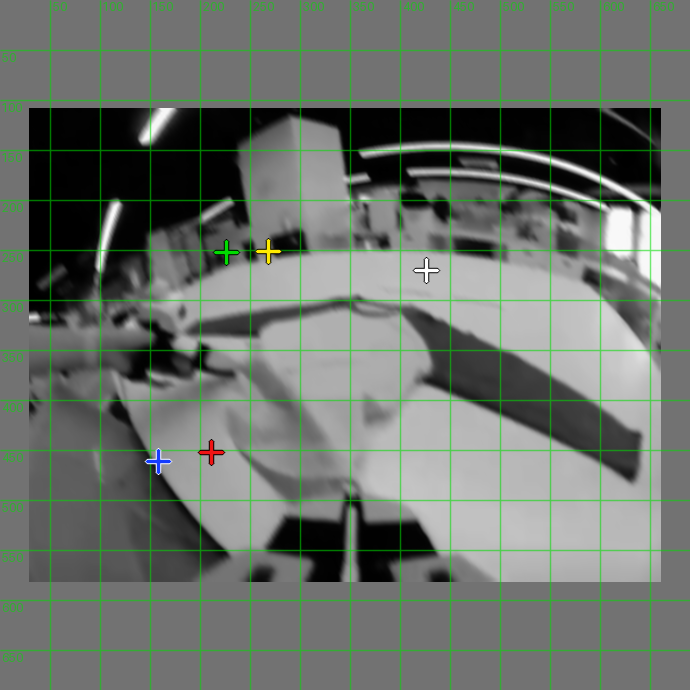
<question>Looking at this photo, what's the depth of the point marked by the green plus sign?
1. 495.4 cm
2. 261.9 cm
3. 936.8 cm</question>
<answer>1</answer>
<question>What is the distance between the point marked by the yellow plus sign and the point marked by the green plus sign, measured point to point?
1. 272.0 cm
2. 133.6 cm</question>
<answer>1</answer>
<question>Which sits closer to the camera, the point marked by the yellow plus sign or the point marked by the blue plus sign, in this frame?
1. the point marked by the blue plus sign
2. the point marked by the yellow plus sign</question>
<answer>1</answer>
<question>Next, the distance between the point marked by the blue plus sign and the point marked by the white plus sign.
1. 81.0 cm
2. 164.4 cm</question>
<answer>1</answer>
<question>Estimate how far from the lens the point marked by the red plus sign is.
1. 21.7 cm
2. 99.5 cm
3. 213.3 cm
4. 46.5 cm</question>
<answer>1</answer>
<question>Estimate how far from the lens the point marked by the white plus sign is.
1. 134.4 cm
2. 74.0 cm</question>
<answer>2</answer>
